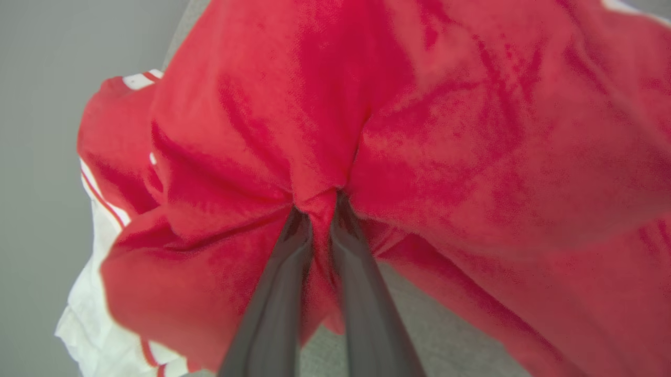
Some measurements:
[request] Determine whether the spot at pixel [100, 26] is positioned at a distance of less than 40 cm from the camera.
[reply] yes
[request] Determine whether the spot at pixel [88, 73] is located at a distance greater than 48 cm from the camera.
[reply] no
[request] Check whether the distance from the camera to the spot at pixel [103, 29] exceeds 10 cm.
[reply] yes
[request] Could you work out the distance between the spot at pixel [85, 67] and the spot at pixel [88, 73]?
[reply] 0.6 cm
[request] Report the depth value at the spot at pixel [85, 67].
[reply] 25.3 cm
[request] Quick one: depth of the spot at pixel [116, 18]?
[reply] 25.9 cm
[request] Not the pixel distance, the real one: how far is the spot at pixel [100, 26] from the spot at pixel [97, 75]?
[reply] 5.0 cm
